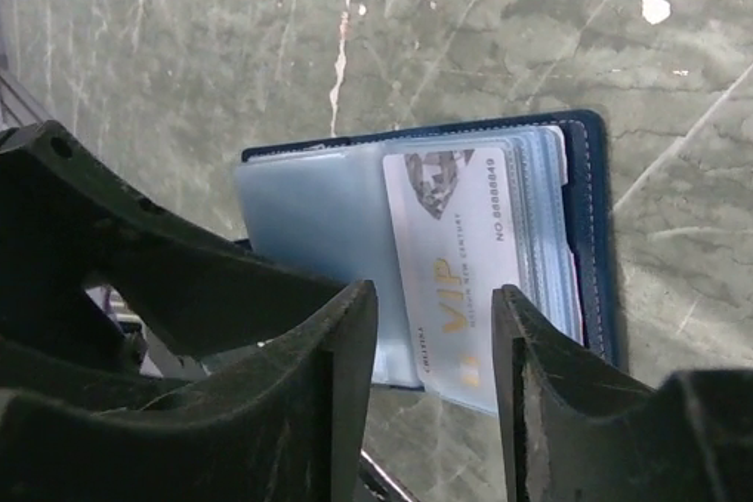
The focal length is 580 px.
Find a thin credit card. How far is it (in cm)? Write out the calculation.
Pixel: (450, 196)
Endpoints: (443, 151), (475, 407)
Size in pixels = sqrt((475 - 443)**2 + (407 - 151)**2) = 258 px
True size ~ 8.9 cm
Distance from the camera = focal length * true size / size in pixels = 580 * 8.9 / 258 = 20.0 cm
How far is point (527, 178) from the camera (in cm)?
16.6
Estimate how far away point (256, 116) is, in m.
0.279
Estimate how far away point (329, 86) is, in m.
0.236
